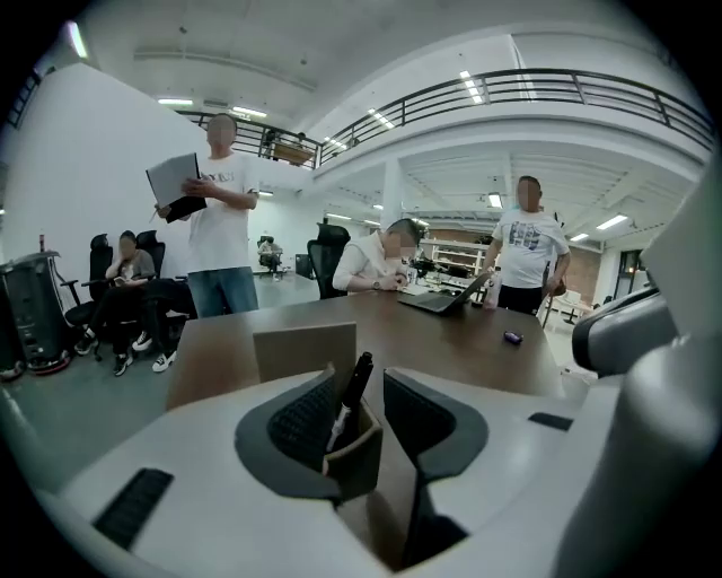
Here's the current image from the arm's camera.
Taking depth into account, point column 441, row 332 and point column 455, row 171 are 3333 millimetres apart.
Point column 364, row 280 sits 961 millimetres from the camera.
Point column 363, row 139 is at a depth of 2963 millimetres.
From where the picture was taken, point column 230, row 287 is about 853 millimetres away.
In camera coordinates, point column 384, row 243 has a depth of 1034 millimetres.
